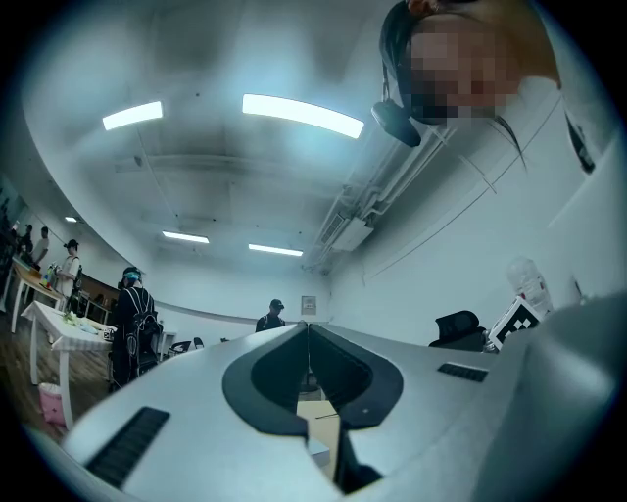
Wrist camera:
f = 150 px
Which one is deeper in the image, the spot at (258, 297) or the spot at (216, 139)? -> spot at (258, 297)
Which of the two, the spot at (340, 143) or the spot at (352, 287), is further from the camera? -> spot at (352, 287)
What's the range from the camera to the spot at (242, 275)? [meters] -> 4.29
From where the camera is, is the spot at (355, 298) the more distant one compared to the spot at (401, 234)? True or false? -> true
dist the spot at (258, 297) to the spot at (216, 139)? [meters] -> 4.00
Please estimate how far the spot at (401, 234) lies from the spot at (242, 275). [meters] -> 4.32
